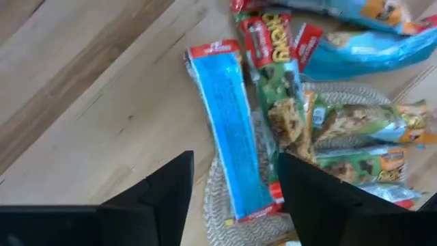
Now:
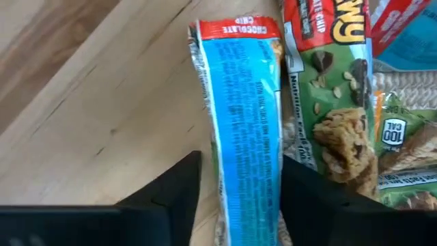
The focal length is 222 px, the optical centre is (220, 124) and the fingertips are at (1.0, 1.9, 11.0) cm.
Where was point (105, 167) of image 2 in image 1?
[124, 143]
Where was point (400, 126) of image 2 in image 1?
[321, 112]
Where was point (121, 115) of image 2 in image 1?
[137, 106]
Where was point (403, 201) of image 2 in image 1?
[330, 165]
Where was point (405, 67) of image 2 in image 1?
[318, 78]
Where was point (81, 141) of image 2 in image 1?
[109, 123]
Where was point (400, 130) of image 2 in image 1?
[321, 114]
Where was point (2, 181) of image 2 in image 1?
[54, 151]
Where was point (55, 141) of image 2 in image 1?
[92, 123]
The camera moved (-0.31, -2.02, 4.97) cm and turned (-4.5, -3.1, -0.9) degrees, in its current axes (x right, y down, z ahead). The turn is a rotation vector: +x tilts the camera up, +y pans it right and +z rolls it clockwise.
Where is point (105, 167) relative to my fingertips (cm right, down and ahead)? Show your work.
In image 1: (124, 143)
Lens distortion: small
Corrected for the turn = (124, 143) rotated by (4.5, 3.1, 0.9) degrees = (138, 124)
Parallax in y = 124 − 167 = -43 px
Pixels from centre = 124 − 124 = 0 px
Depth = (focal length × move down − pixels from centre × move ahead) / parallax = (222 × (-2.02) − 0 × 4.97) / (-43) = (-448.44 − 0) / (-43) = -448.44 / (-43) = 10.4 cm
Right of the camera = (x − centre x) × depth / focal length = (105 − 220) × 10.4 / 222 = -5.4 cm
Down from the camera = (y − centre y) × depth / focal length = (167 − 124) × 10.4 / 222 = 2.0 cm
Offset = (right, down, depth) − fingertips = (-5.4, 2.0, 10.4) − (1.0, 1.9, 11.0) = (-6.4, 0.1, -0.6) cm
Between the fingers? no
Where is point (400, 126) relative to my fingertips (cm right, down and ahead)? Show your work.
In image 1: (321, 112)
Lens distortion: small
Corrected for the turn = (321, 112) rotated by (4.5, 3.1, 0.9) degrees = (337, 96)
Parallax in x = 337 − 400 = -63 px
Pixels from centre = 337 − 220 = 117 px
Depth = (focal length × move right − pixels from centre × move ahead) / parallax = (222 × (-0.31) − 117 × 4.97) / (-63) = (-68.82 − 581.49) / (-63) = -650.31 / (-63) = 10.3 cm
Right of the camera = (x − centre x) × depth / focal length = (400 − 220) × 10.3 / 222 = 8.4 cm
Down from the camera = (y − centre y) × depth / focal length = (126 − 124) × 10.3 / 222 = 0.1 cm
Offset = (right, down, depth) − fingertips = (8.4, 0.1, 10.3) − (1.0, 1.9, 11.0) = (7.4, -1.8, -0.7) cm
Between the fingers? no
